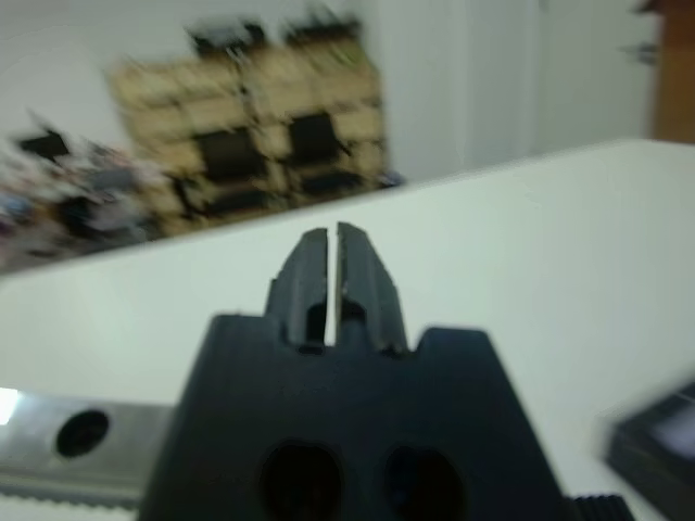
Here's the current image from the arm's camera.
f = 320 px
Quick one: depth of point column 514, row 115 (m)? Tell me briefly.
Roughly 2.41 meters.

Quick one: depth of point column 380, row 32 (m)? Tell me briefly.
Roughly 2.51 meters.

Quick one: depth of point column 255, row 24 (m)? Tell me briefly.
Roughly 2.68 meters.

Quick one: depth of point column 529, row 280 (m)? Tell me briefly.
Roughly 0.32 meters.

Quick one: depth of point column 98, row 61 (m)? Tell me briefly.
Roughly 2.73 meters.

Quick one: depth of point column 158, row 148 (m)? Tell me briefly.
Roughly 2.90 meters.

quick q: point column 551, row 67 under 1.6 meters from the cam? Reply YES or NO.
NO

